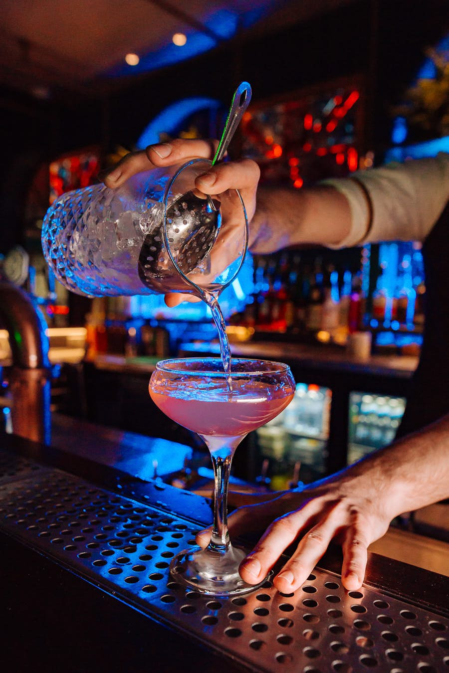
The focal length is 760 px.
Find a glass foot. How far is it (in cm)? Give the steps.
Location: (212, 571)
Opposite edges: (170, 564), (265, 580)
Apparent size = √((265 - 170)² + (580 - 564)²) = 96 px
Actual size ≈ 6.3 cm
Depth = focal length × actual size / apparent size = 760 × 6.3 / 96 = 49.9 cm
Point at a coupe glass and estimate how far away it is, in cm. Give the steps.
Location: (222, 436)
Opposite edges: (212, 593), (220, 359)
Apparent size = √((220 - 212)² + (593 - 359)²) = 234 px
Actual size ≈ 16.1 cm
Depth = focal length × actual size / apparent size = 760 × 16.1 / 234 = 52.3 cm
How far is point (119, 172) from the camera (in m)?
0.584
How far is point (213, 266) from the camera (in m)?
0.626
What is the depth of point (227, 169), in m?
0.555
